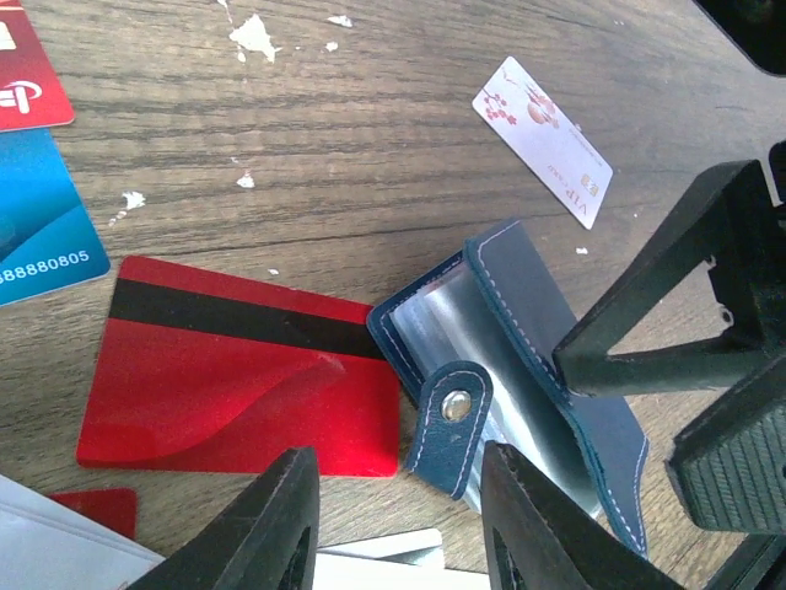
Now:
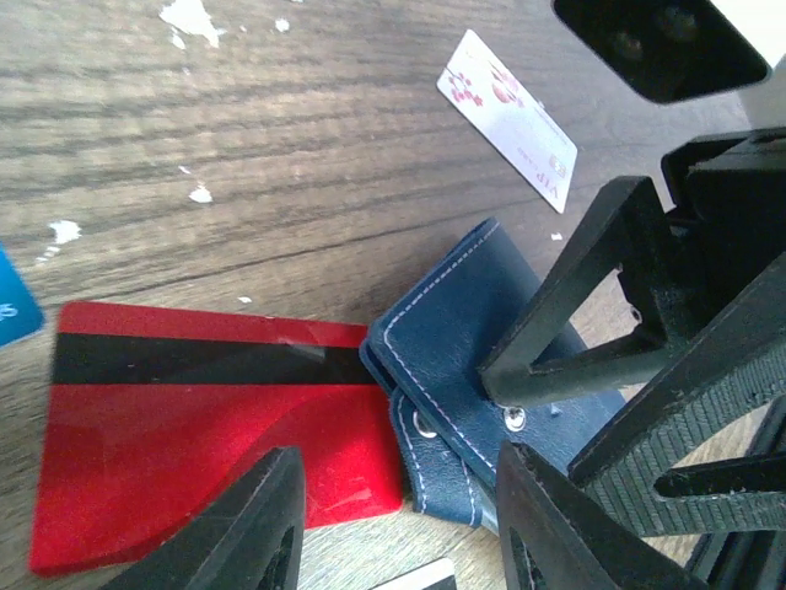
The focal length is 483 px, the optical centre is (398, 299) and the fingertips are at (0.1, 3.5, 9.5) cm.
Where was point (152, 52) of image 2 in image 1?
[219, 64]
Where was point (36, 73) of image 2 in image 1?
[126, 76]
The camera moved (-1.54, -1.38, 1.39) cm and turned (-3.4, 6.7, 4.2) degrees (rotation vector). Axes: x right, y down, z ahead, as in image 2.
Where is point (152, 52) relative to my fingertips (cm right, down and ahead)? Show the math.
Match in image 1: (219, 64)
Lens distortion: small
Corrected for the turn = (219, 64) rotated by (3.4, -6.7, -4.2) degrees = (125, 30)
Parallax in x = 125 - 152 = -27 px
Pixels from centre = 125 - 398 = -273 px
Depth = (focal length · move right - pixels from centre · move ahead) / parallax = (483 · (-1.54) - (-273) · 1.39) / (-27) = (-743.82 - (-379.47)) / (-27) = -364.35 / (-27) = 13.5 cm
Right of the camera ≈ -7.0 cm
Down from the camera ≈ -7.0 cm
Offset = (right, down, depth) - fingertips = (-7.0, -7.0, 13.5) - (0.1, 3.5, 9.5) = (-7.1, -10.5, 4.0) cm
Would closing now pinch that exact spot? no
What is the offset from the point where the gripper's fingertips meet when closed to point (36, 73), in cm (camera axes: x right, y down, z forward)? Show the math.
Match in image 1: (126, 76)
Lens distortion: small, but the shift is too small to rely on once the turn is undone
Estimated depth ≈ 11.3 cm
Right of the camera ≈ -8.6 cm
Down from the camera ≈ -5.4 cm
Offset = (right, down, depth) - fingertips = (-8.6, -5.4, 11.3) - (0.1, 3.5, 9.5) = (-8.7, -8.9, 1.8) cm
Would closing now pinch that exact spot? no
